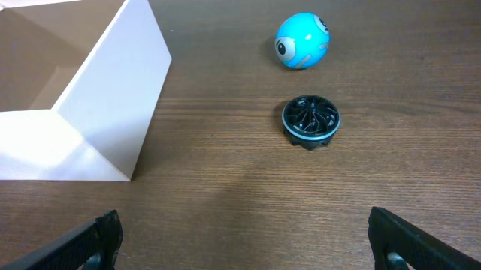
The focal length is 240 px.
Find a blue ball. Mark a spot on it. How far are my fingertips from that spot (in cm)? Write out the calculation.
Where the fingertips would meet: at (237, 223), depth ≈ 9.5 cm
Blue ball: at (303, 37), depth ≈ 25.6 cm
Forward = object depth - fingertip depth = 25.6 - 9.5 = 16.1 cm
Right of the fingertips ≈ 6.9 cm
Down from the fingertips ≈ -13.8 cm
Straight-line distance = sqrt(forward^2 + right^2 + down^2) = sqrt(16.1^2 + 6.9^2 + (-13.8)^2) = 22.3 cm
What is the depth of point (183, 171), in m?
0.237
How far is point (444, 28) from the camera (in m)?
0.311
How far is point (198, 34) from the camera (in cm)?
37.7
